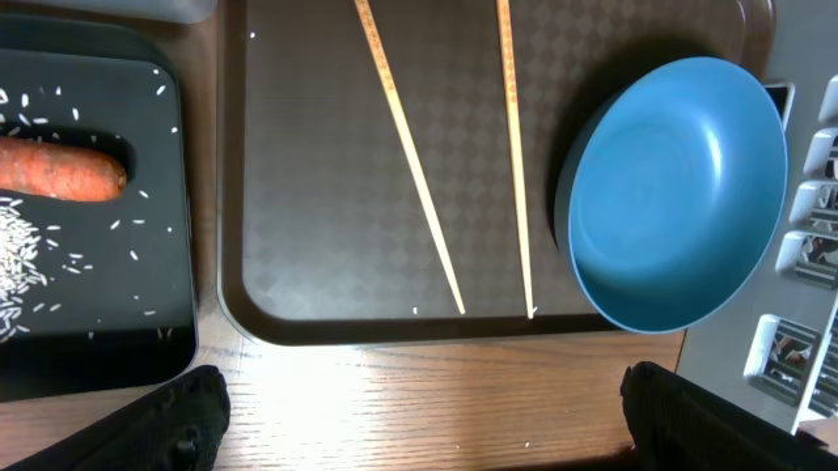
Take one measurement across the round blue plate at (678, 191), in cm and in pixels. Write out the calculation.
True size ≈ 20.0 cm
Edge pixels: (627, 329), (727, 62)
Size in pixels = √((727 − 627)² + (329 − 62)²) = 285 px
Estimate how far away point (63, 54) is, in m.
0.220
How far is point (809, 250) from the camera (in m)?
0.324
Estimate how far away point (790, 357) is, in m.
0.332
